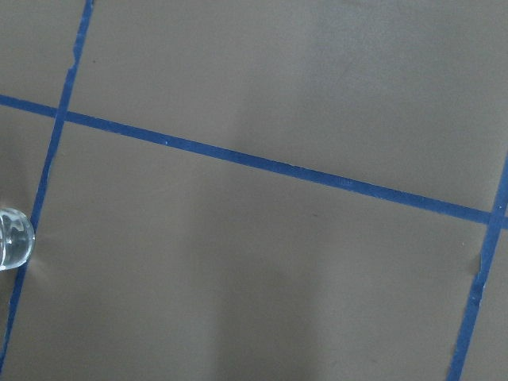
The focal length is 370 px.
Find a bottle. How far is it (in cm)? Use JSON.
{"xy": [17, 229], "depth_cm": 34.0}
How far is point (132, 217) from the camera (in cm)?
34.4
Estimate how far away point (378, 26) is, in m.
0.311
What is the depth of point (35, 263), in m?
0.359
